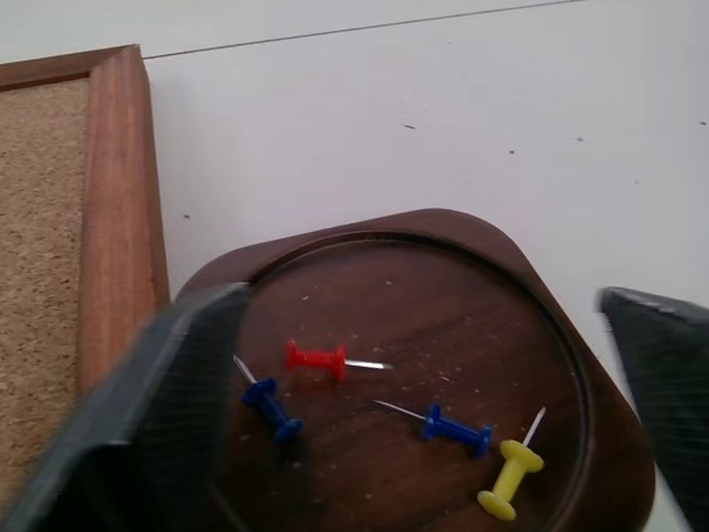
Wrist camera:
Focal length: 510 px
**Question:** Depth estimate for the spot at pixel x=71, y=196, please. Give it in cm. Use a full sentence.
**Answer:** The depth of the spot at pixel x=71, y=196 is 15.0 cm.

**Question:** What's the distance to the spot at pixel x=194, y=305 from the camera position in cm? Use a full sentence.
**Answer:** The depth at the spot at pixel x=194, y=305 is 8.2 cm.

**Question:** Looking at this photo, what's the depth of the spot at pixel x=350, y=113 in cm? Use a full sentence.
**Answer:** The spot at pixel x=350, y=113 appears at a camera distance of 20.1 cm.

**Question:** The dark brown tray at x=435, y=283 is how far from the camera in cm? Use a full sentence.
**Answer:** From the viewpoint of this photo, the dark brown tray at x=435, y=283 is 13.7 cm away.

